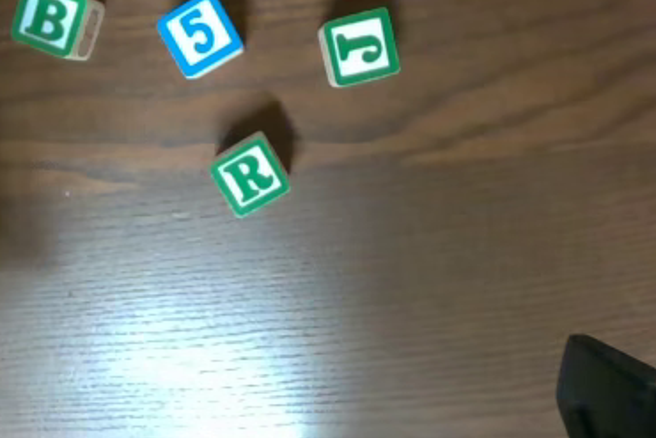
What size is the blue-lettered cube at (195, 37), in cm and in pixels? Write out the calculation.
True size ≈ 3.2 cm
Edges: (170, 52), (230, 18)
Size in pixels = √((230 - 170)² + (52 - 18)²) = 69 px
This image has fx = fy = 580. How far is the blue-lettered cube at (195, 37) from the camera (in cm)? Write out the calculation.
Distance = focal length · true size / size in pixels = 580 · 3.2 / 69 = 26.9 cm
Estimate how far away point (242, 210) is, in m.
0.278
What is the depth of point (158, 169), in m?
0.307
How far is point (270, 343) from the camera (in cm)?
32.4
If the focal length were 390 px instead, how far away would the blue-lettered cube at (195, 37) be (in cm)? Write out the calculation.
Distance = focal length · true size / size in pixels = 390 · 3.2 / 69 = 18.1 cm
